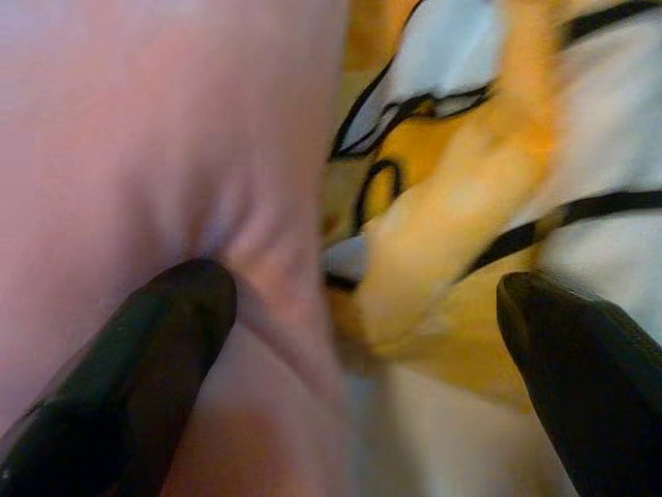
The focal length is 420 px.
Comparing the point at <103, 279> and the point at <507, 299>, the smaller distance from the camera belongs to the point at <103, 279>.
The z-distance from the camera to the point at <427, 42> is 19.7 cm.
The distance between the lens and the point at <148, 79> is 8.8 cm.
